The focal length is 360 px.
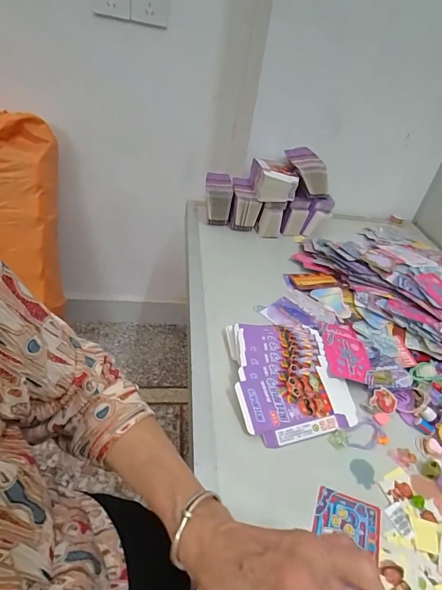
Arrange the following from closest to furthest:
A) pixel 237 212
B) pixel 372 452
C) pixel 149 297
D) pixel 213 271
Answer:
pixel 372 452
pixel 213 271
pixel 237 212
pixel 149 297

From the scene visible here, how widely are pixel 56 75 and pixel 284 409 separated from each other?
3.843 feet

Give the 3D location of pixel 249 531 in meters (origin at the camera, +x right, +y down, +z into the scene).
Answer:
(0.020, 0.165, 0.250)

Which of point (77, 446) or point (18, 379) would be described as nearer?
point (18, 379)

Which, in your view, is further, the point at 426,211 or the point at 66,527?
the point at 426,211

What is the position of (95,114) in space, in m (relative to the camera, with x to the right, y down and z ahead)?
(-0.408, -0.583, 1.156)

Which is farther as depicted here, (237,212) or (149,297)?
(149,297)

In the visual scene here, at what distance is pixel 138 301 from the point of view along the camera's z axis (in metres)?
1.424

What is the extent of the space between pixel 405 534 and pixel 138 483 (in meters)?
0.277

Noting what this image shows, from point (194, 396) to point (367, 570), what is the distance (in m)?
0.270

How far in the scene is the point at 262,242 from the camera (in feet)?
2.665

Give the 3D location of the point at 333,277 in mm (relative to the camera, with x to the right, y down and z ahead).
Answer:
(222, -34, 704)

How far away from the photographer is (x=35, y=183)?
0.916m

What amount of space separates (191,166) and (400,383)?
0.995 metres

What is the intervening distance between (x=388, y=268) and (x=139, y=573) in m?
0.635

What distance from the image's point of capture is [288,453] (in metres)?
0.417

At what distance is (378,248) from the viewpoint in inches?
30.69

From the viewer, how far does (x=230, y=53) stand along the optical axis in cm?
77.2

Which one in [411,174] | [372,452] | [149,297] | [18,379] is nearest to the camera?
[18,379]

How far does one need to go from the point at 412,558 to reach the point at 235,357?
0.284 m

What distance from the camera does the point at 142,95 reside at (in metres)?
1.026

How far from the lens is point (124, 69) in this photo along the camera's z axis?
97.0cm

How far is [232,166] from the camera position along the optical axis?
3.822 feet
